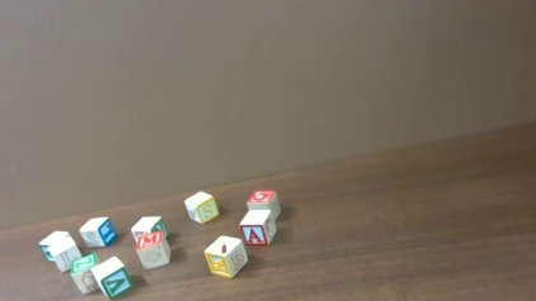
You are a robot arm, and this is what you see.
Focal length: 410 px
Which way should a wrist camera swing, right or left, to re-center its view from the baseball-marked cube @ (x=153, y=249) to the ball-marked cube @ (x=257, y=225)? right
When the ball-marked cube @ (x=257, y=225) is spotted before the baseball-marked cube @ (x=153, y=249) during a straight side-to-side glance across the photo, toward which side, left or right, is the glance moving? left
